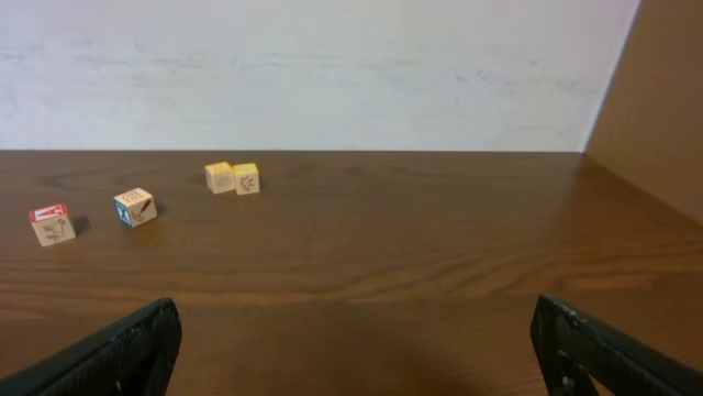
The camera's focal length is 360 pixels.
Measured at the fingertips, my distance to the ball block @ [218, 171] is 40.7 centimeters.
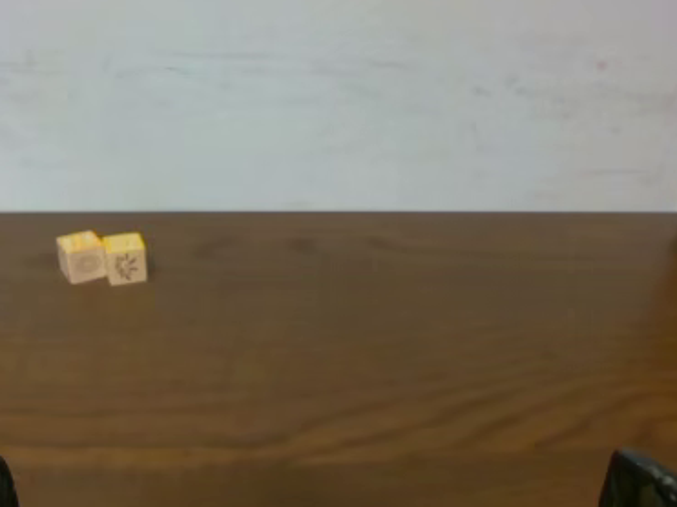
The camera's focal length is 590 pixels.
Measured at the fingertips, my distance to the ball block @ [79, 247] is 40.8 centimeters.
